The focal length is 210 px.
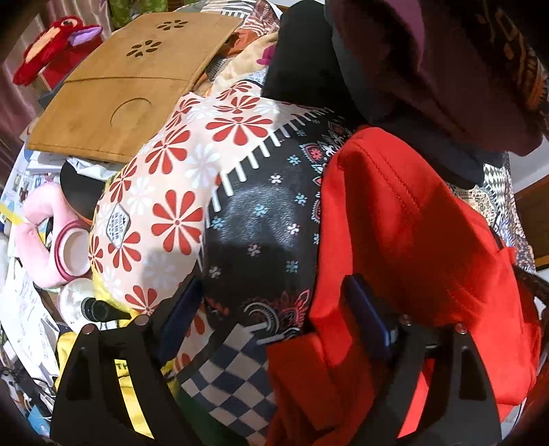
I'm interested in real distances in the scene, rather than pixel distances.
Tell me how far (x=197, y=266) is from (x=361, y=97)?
15.7 centimetres

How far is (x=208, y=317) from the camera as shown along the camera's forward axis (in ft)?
0.327

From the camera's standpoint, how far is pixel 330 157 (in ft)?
0.417

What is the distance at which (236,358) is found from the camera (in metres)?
0.095

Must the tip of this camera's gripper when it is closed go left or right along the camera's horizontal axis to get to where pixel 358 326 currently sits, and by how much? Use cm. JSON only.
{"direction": "right", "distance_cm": 4.0}

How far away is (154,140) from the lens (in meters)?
0.147

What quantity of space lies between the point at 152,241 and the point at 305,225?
0.325ft

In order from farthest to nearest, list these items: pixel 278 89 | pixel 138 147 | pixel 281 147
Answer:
pixel 138 147 > pixel 278 89 > pixel 281 147

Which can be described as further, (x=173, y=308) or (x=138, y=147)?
(x=138, y=147)

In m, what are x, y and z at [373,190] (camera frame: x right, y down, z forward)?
(0.049, -0.016, 0.096)

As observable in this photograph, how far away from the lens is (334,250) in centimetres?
10.9

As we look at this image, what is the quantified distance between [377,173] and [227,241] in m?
0.082

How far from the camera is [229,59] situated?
1.346 feet

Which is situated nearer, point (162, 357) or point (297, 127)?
point (162, 357)

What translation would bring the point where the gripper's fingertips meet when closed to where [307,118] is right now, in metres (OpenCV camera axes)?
(0.024, -0.109, 0.008)

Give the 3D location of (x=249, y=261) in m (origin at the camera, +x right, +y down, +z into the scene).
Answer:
(-0.012, 0.020, 0.102)

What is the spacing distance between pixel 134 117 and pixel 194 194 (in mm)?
231

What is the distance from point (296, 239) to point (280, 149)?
53 mm

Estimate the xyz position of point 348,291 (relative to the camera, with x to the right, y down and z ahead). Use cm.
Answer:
(3.8, 3.6, 10.0)

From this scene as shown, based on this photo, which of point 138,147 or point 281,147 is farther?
point 138,147

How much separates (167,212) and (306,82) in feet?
0.501

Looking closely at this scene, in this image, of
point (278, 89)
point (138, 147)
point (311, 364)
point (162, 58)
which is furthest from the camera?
point (162, 58)

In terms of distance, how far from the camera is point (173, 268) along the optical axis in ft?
0.408

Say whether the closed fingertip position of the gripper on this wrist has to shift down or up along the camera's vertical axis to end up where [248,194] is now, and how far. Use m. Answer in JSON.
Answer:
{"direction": "up", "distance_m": 0.049}

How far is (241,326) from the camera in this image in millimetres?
98

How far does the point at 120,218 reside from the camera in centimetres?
12.8

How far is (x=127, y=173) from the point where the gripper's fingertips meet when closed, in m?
0.142
